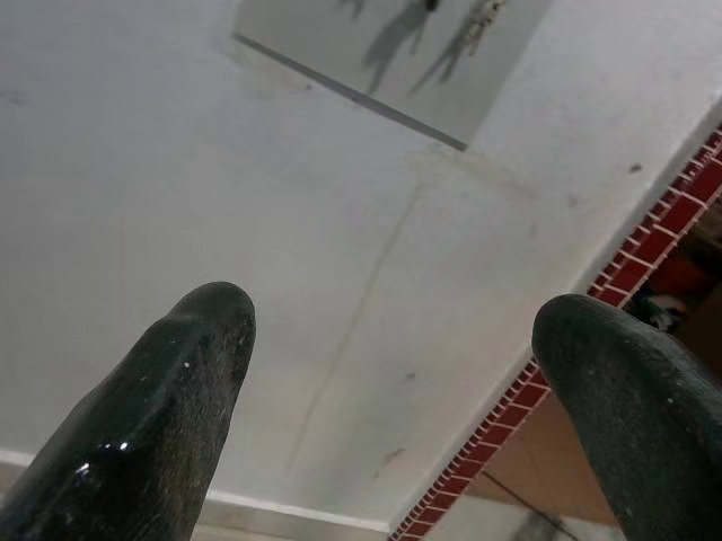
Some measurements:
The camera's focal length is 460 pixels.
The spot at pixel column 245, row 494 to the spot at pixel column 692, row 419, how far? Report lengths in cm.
103.9
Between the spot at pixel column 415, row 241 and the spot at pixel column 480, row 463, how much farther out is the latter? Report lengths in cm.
25.8
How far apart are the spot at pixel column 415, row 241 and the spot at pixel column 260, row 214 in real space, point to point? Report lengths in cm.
22.4
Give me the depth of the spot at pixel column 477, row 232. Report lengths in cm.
67.0
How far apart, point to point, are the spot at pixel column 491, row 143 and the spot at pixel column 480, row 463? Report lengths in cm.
65.3
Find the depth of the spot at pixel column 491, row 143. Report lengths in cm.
59.7
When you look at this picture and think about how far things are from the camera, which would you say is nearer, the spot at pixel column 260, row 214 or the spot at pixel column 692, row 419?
spot at pixel column 692, row 419
